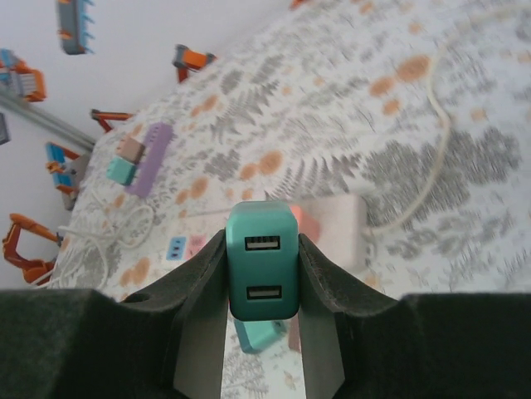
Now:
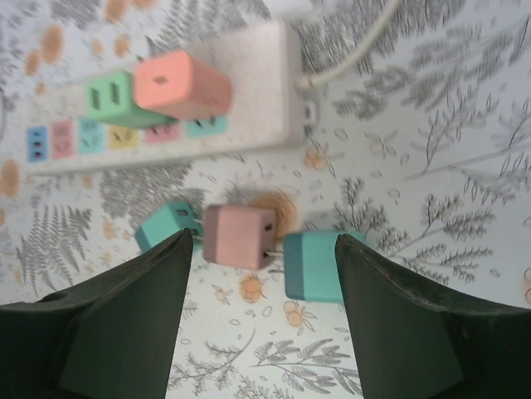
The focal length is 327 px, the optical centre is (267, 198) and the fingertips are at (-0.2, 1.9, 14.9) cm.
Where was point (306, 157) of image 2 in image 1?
[366, 280]
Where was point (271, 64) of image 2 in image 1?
[347, 219]
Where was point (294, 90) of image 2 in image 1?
[360, 235]
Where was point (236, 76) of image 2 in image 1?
[323, 223]
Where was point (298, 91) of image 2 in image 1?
[363, 237]
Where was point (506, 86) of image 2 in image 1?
[499, 249]
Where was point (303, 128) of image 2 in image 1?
[365, 260]
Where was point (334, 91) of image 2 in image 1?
[387, 239]
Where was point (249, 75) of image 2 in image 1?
[332, 223]
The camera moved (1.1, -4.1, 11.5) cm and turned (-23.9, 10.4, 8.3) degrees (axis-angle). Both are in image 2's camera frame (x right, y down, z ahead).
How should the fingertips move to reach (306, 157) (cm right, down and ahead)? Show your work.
Match in image 1: (366, 280)
Lens distortion: small
With the camera's turn undone = (366, 280) rotated by (23.9, -10.4, -8.3) degrees = (303, 131)
Disparity in y = 131 - 157 = -26 px
Pixels from centre = 131 - 198 = -67 px
Depth = (focal length * move down - pixels from centre * move ahead) / disparity = (327 * (-4.1) - (-67) * 11.5) / (-26) = (-1340.7 - (-770.5)) / (-26) = -570.2 / (-26) = 21.9 cm
Right of the camera = (x - centre x) * depth / focal length = (306 - 267) * 21.9 / 327 = 2.6 cm
Down from the camera = (y - centre y) * depth / focal length = (157 - 198) * 21.9 / 327 = -2.7 cm
From the fingertips = (right, down, depth) - fingertips = (2.6, -2.7, 21.9) - (-0.2, 1.9, 14.9) = (2.8, -4.6, 7.0) cm
Between the fingers? no
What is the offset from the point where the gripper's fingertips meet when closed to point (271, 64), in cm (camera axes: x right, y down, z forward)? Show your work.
Match in image 1: (347, 219)
Lens distortion: small
With the camera's turn undone = (347, 219) rotated by (23.9, -10.4, -8.3) degrees = (281, 71)
Disparity in x = 281 - 271 = 10 px
Pixels from centre = 281 - 267 = 14 px
Depth = (focal length * move right - pixels from centre * move ahead) / disparity = (327 * 1.1 - 14 * 11.5) / 10 = (359.7 - 161) / 10 = 198.7 / 10 = 19.9 cm
Right of the camera = (x - centre x) * depth / focal length = (271 - 267) * 19.9 / 327 = 0.2 cm
Down from the camera = (y - centre y) * depth / focal length = (64 - 198) * 19.9 / 327 = -8.2 cm
From the fingertips = (right, down, depth) - fingertips = (0.2, -8.2, 19.9) - (-0.2, 1.9, 14.9) = (0.4, -10.1, 5.0) cm
Between the fingers? no
